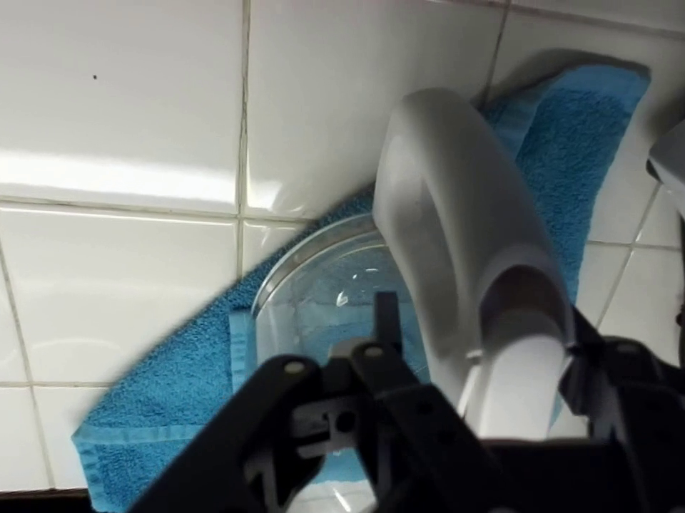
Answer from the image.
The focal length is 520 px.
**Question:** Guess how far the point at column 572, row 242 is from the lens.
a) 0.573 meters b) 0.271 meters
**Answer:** b

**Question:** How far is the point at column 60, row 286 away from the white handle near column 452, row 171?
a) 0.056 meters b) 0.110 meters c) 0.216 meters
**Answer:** c

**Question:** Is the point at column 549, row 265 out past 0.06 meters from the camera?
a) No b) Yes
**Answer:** b

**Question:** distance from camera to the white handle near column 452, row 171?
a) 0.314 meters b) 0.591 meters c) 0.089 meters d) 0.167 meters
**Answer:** d

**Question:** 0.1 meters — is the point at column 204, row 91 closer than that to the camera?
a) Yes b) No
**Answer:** b

